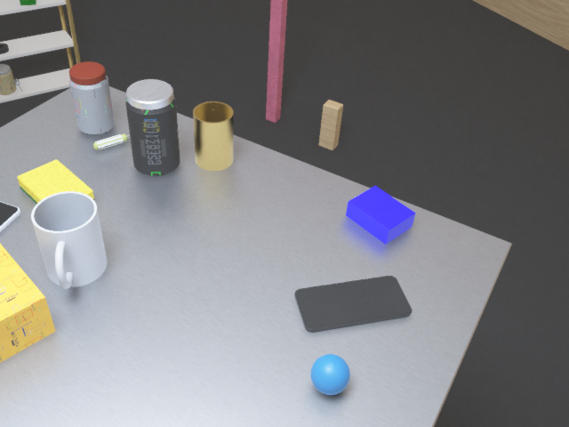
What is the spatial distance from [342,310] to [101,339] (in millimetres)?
313

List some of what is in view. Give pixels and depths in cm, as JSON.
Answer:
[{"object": "jar", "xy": [92, 98], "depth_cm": 105.1}, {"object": "screwdriver", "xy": [110, 141], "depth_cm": 107.5}, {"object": "mug", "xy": [72, 244], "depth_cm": 79.1}, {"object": "phone", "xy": [351, 303], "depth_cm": 83.5}]

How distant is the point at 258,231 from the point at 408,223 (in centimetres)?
23.3

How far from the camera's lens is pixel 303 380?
751 mm

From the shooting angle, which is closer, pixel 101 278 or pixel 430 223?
pixel 101 278

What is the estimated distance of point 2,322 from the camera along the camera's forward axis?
2.341 feet

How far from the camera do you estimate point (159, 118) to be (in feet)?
3.124

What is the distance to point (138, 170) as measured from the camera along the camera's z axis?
1.026 metres

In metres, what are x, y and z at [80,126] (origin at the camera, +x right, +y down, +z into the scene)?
(-0.361, -0.154, 1.097)

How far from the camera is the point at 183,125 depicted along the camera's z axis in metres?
1.145

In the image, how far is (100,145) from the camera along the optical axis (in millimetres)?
1066

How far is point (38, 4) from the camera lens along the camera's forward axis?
2648 millimetres

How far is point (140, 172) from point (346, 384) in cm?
51.3

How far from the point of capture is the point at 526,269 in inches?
86.65

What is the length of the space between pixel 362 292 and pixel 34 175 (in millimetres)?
542

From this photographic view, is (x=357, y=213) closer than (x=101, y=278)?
No

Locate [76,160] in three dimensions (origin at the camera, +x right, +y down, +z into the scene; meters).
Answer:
(-0.351, -0.090, 1.048)

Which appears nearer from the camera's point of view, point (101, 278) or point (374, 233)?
point (101, 278)
